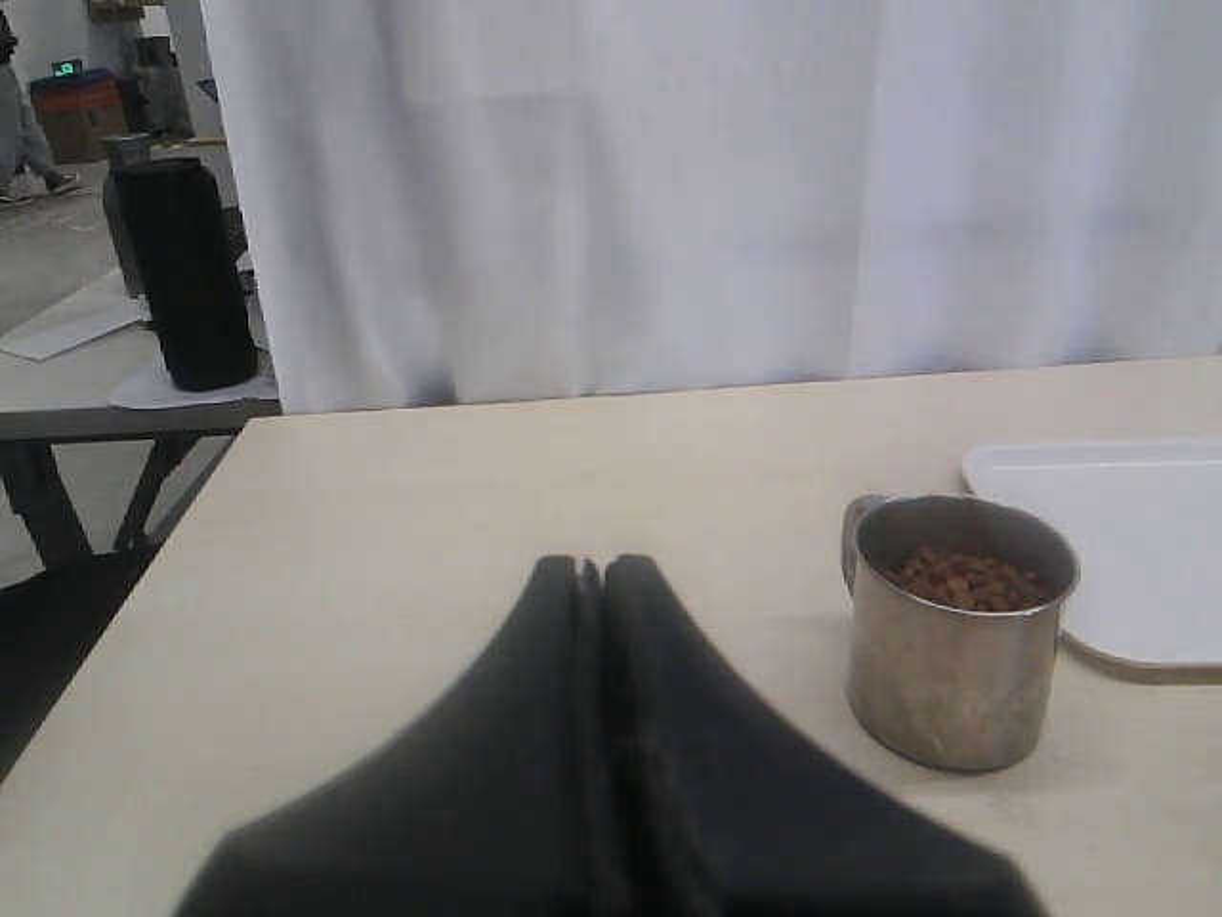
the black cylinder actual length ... 0.185 meters
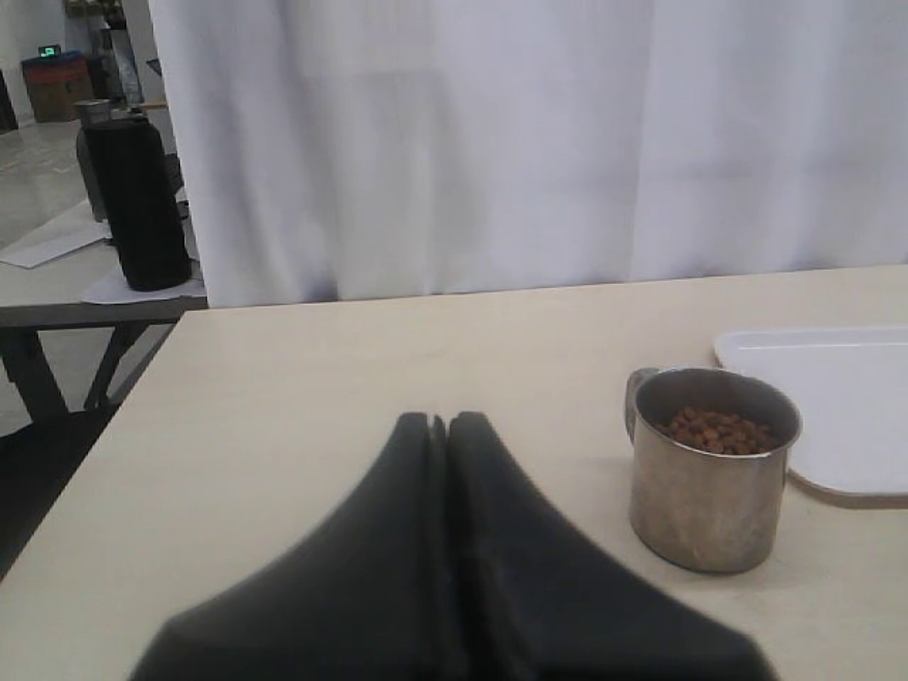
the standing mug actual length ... 0.107 meters
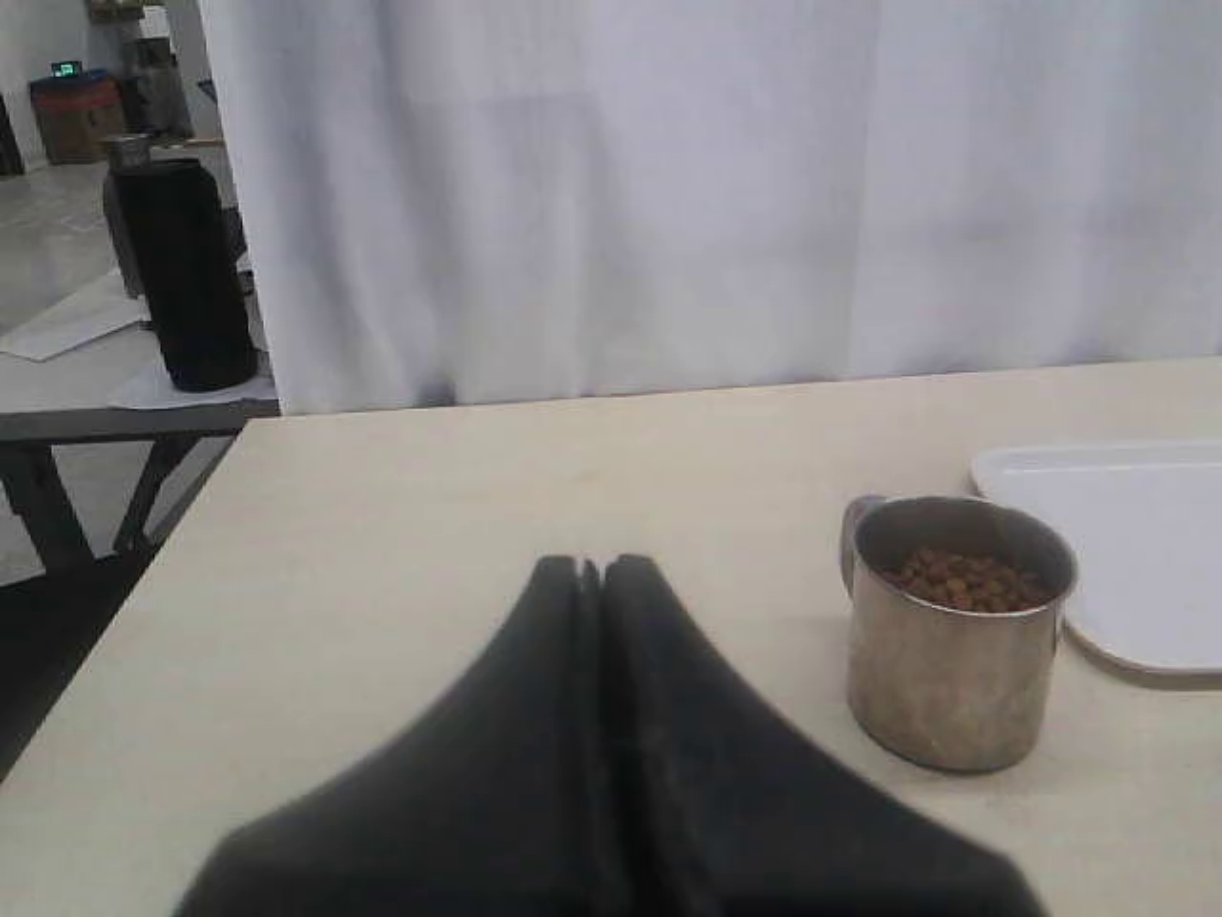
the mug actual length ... 0.108 meters
